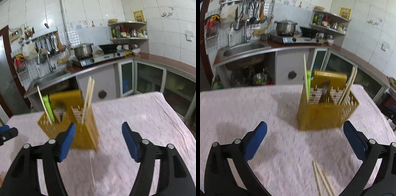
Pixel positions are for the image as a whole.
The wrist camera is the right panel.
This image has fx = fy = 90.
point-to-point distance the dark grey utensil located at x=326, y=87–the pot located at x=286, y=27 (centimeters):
102
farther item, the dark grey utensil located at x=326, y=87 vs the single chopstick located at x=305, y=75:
dark grey utensil
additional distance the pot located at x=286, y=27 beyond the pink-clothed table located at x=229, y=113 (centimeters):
58
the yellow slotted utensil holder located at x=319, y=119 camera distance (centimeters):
24
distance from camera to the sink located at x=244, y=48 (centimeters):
77
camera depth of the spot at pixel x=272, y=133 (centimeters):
26
